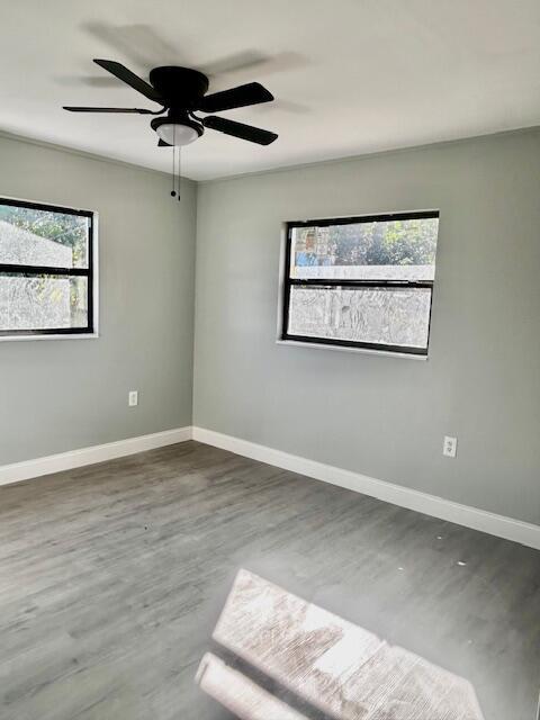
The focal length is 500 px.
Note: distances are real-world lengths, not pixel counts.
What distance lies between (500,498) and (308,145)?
8.16 feet

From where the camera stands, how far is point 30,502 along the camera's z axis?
3.21m

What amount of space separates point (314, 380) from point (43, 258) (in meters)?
2.15

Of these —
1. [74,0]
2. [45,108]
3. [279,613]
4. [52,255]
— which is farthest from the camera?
[52,255]

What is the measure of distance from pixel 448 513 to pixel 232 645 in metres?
1.75

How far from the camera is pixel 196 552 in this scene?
2676 millimetres

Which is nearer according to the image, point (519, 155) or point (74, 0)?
point (74, 0)

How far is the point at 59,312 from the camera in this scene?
147 inches

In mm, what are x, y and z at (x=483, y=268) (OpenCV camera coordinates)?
(1255, -540, 2961)

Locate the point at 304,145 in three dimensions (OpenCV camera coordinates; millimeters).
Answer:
(222, -1389, 3260)

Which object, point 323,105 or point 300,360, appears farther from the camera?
point 300,360

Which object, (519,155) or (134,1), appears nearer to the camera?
(134,1)

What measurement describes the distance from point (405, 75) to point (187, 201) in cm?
262

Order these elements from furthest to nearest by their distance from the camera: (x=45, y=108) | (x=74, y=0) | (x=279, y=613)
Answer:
1. (x=45, y=108)
2. (x=279, y=613)
3. (x=74, y=0)

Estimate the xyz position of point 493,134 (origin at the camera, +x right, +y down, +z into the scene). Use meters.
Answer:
(1.26, -1.28, 2.85)

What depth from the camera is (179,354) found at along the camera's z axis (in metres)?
4.54

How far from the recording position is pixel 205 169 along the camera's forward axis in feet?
13.1

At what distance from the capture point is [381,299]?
3.48 meters

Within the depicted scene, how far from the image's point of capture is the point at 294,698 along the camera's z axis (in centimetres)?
173

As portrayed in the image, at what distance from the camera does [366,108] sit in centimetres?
256

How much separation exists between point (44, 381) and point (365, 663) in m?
2.81

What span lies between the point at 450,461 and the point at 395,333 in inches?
35.7

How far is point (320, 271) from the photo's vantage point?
3.81 meters
